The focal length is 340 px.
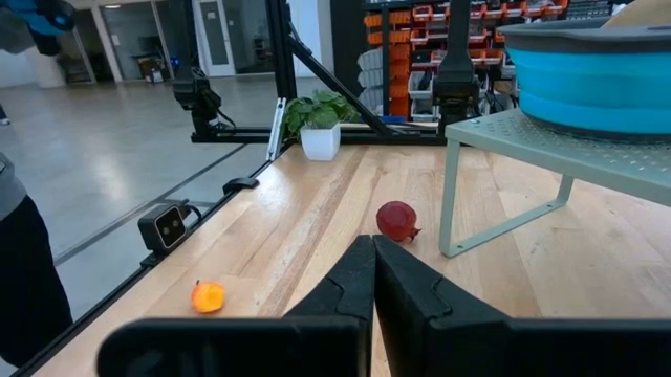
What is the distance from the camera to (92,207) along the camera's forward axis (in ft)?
7.761

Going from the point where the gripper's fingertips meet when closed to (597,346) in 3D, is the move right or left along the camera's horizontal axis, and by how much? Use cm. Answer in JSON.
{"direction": "right", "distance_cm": 1.6}

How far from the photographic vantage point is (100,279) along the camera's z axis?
164.9cm

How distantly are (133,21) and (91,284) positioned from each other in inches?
179.90

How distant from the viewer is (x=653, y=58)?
19.6 cm

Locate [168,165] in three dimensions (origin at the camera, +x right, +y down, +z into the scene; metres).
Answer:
(-1.508, -0.230, 3.019)

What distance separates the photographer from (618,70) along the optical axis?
0.210m

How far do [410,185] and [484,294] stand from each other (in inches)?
9.99

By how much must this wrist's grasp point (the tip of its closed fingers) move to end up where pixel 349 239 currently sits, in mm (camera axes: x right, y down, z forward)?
(6, 42, 318)

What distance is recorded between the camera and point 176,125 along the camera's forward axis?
13.921 feet

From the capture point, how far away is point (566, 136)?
0.267m

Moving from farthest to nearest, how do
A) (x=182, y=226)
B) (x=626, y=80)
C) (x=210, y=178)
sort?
(x=210, y=178)
(x=182, y=226)
(x=626, y=80)

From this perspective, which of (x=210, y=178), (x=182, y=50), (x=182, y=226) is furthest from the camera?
(x=210, y=178)

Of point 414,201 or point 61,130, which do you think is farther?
point 61,130

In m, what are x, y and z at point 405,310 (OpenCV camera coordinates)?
(0.014, 0.024, 0.069)

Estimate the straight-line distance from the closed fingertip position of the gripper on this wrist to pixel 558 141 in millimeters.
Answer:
226

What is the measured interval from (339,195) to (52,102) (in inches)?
269.82

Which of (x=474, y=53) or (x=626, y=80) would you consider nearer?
(x=626, y=80)

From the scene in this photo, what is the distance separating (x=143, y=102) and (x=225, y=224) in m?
5.834

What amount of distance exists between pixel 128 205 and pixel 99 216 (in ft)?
0.606

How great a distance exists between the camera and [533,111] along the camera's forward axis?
0.934ft

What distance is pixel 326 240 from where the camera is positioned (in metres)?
0.428

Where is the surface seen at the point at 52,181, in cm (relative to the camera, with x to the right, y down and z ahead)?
(-241.5, -8.5, 284.9)

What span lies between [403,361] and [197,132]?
0.880 m

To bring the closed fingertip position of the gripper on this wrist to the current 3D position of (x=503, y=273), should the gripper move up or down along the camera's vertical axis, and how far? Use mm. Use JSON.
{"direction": "down", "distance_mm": 67}

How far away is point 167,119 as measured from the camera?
14.518ft
